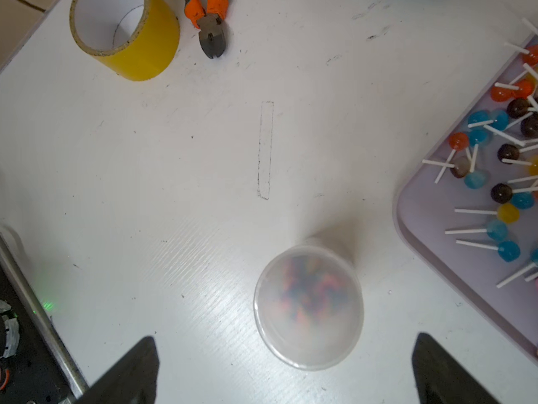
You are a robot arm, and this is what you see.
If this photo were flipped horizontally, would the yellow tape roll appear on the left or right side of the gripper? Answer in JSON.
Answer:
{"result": "right"}
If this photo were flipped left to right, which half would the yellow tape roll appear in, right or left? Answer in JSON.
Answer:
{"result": "right"}
